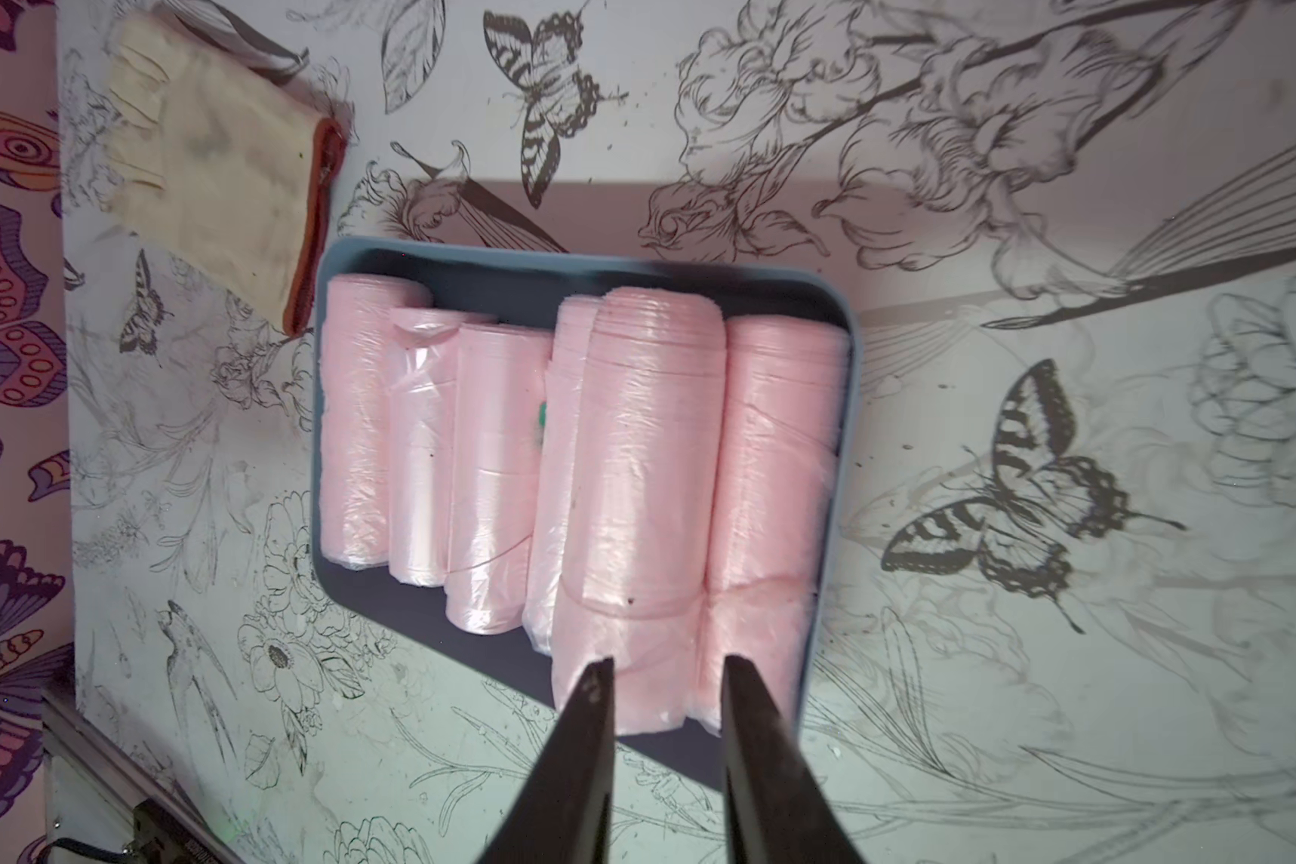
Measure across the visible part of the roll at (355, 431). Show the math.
Real size ≈ 13.9 cm
Opposite edges: (333, 560), (382, 276)
Apparent size = sqrt((382 - 333)^2 + (560 - 276)^2) = 288 px
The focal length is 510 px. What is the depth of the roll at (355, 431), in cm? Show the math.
Distance = focal length * real size / apparent size = 510 * 13.9 / 288 = 24.6 cm
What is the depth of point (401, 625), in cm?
26.1
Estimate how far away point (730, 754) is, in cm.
8.2
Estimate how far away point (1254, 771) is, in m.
0.164
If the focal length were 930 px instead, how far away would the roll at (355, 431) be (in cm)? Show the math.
Distance = focal length * real size / apparent size = 930 * 13.9 / 288 = 44.9 cm
